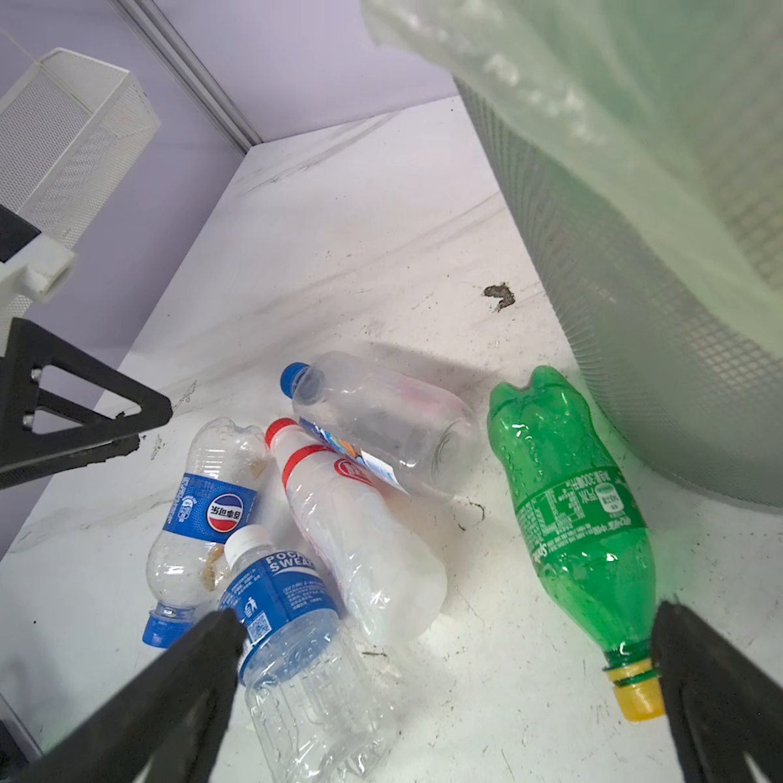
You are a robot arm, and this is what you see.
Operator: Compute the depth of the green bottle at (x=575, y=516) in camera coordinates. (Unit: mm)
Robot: Looks like 209 millimeters.
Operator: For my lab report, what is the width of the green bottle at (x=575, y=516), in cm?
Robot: I'd put it at 5.7 centimeters.
